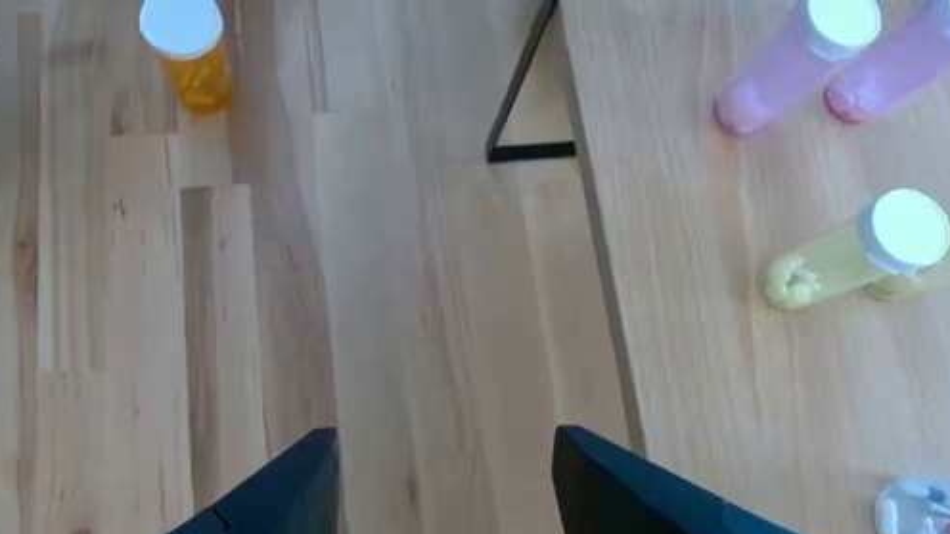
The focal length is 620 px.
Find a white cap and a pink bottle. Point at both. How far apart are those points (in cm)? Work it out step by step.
White cap: pixel (903, 222), depth ≈ 19.6 cm
Pink bottle: pixel (837, 31), depth ≈ 21.1 cm
Difference in the image plane ≈ 7.0 cm
Depth difference = 21.1 - 19.6 = 1.5 cm
Total distance = √(difference in the image plane² + depth difference²) = √(7.0² + 1.5²) = 7.2 cm
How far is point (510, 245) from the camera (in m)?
0.41
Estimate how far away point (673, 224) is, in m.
0.26
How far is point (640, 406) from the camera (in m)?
0.24
